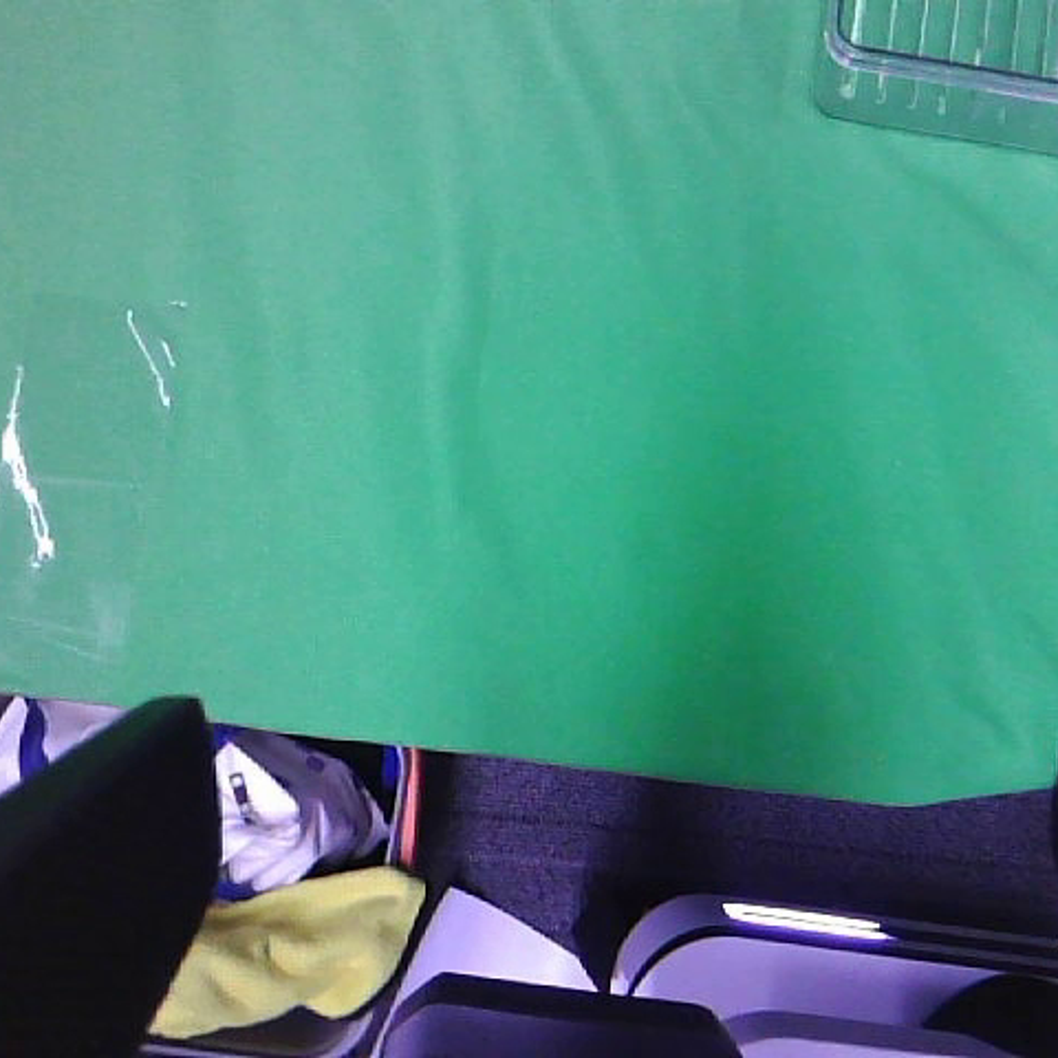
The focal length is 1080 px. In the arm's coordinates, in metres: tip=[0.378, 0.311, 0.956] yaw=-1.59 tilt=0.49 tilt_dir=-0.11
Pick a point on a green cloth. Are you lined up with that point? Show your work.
Green cloth: pixel (633, 413)
Going straight down, the gripper lands at: (586, 667)
Offset right in the image: about 0.013 m
Offset up in the image: about 0.082 m
Image right, in the arm's axes = (cos(yaw), sin(yaw)) = (cos(-1.59), sin(-1.59)) = (-0.019, -1.000)
Image up, in the arm's axes = (-sin(yaw), cos(yaw)) = (1.000, -0.019)
Move = offset right * image right + offset up * image up = 0.013 * (-0.019, -1.000) + 0.082 * (1.000, -0.019) = (0.082, -0.015) m
New position = tip + move = (0.378, 0.311) + (0.082, -0.015) = (0.460, 0.296) m
Distance to move = sqrt(0.082^2 + (-0.015)^2) = 0.083 m
Lined up (within 0.02 m)? 0.083 >= 0.02, so no
